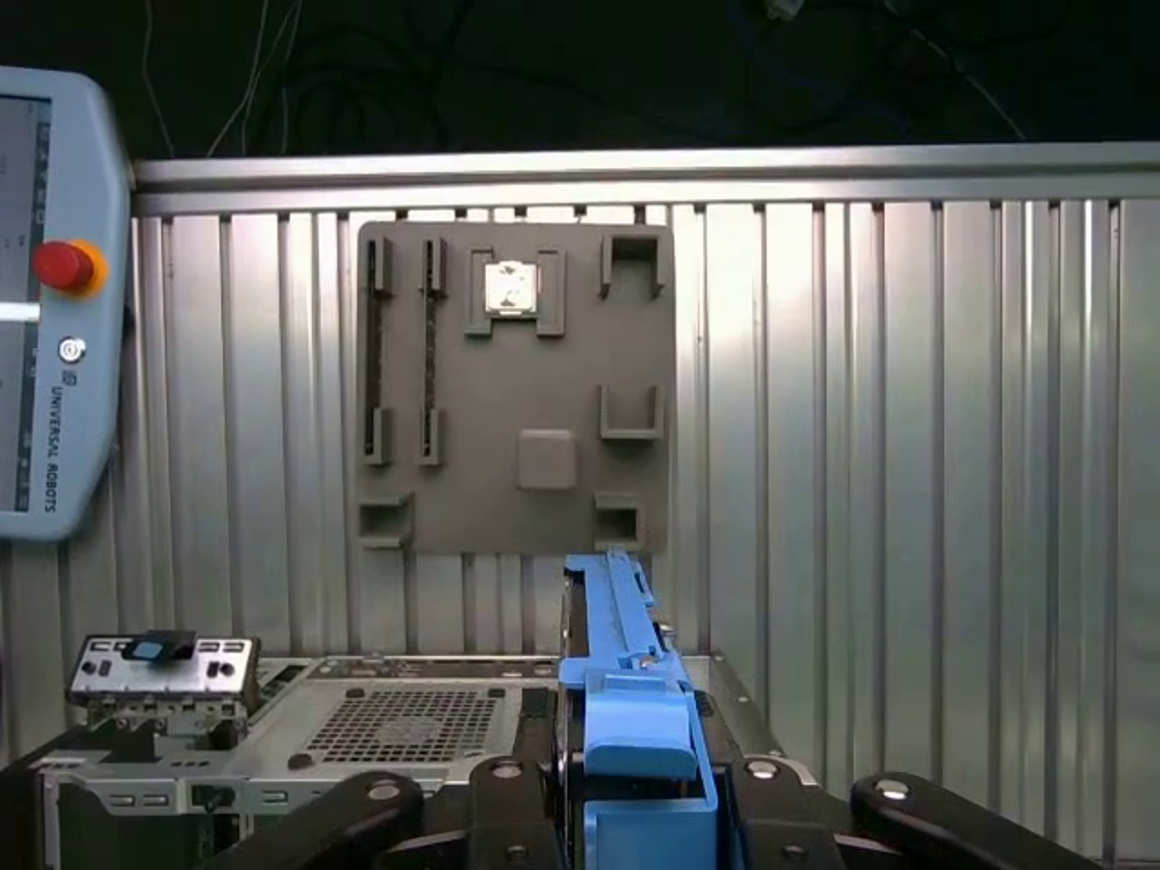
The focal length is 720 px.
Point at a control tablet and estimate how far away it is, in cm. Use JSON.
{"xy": [57, 307], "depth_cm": 44.6}
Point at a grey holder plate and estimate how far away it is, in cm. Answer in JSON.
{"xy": [517, 388], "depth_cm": 47.5}
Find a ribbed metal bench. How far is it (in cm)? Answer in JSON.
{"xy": [908, 455], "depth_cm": 48.6}
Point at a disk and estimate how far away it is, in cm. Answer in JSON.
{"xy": [613, 635], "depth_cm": 16.5}
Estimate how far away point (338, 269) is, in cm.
48.1
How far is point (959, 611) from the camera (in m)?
0.49
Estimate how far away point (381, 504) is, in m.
0.44
